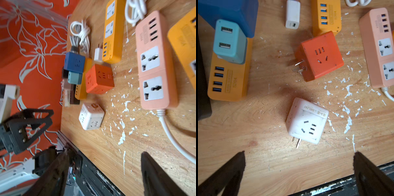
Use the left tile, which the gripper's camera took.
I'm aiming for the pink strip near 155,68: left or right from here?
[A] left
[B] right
[B] right
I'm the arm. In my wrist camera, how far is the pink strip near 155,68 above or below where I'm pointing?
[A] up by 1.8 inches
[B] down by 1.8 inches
[A] up by 1.8 inches
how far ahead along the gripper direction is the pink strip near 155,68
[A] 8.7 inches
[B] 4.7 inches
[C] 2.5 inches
[B] 4.7 inches
